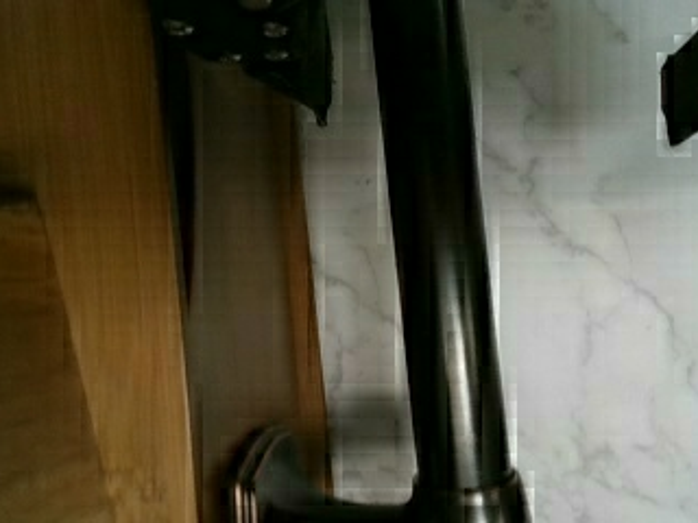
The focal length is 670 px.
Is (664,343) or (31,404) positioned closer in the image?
(31,404)

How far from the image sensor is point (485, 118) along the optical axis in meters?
0.231

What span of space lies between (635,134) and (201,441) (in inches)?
6.96

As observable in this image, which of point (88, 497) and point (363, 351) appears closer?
point (88, 497)

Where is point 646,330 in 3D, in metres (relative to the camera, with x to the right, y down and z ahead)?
(0.099, 0.023, 0.223)

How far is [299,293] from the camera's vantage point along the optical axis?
0.726ft

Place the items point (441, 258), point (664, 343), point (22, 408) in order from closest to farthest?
point (22, 408) < point (441, 258) < point (664, 343)

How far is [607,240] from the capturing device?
0.739 feet

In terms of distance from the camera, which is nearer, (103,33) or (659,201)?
(103,33)

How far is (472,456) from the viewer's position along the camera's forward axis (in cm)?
14.8

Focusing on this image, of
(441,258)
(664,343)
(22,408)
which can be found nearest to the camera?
(22,408)

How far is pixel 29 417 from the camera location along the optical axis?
98 mm

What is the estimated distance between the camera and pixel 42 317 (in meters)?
0.107

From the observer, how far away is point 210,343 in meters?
0.134

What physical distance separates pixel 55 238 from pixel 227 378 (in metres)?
0.047

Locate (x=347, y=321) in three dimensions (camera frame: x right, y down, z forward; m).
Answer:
(0.000, 0.021, 0.237)

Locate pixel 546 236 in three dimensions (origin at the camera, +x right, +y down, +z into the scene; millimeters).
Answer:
(67, -9, 228)

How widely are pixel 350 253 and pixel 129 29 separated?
0.134m

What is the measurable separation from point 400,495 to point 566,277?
0.095 meters

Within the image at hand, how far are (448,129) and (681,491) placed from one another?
15.5 centimetres

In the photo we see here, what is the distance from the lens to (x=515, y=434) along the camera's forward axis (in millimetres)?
229

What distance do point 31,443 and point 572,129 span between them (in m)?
0.191

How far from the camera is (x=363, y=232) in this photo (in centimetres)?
23.7
